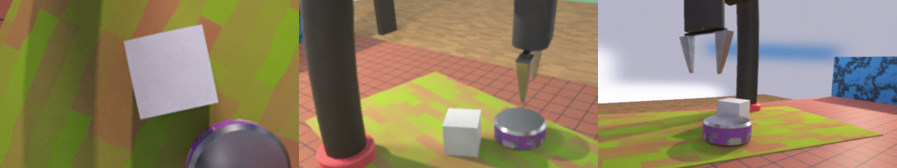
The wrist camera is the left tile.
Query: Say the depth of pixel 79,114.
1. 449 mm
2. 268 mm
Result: 2
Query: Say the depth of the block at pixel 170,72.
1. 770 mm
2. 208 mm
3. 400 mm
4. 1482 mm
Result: 2
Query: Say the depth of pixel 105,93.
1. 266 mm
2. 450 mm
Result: 1
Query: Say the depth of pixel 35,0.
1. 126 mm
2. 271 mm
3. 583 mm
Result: 2
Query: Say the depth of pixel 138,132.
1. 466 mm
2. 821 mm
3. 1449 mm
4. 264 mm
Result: 4
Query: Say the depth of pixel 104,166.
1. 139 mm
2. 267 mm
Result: 2
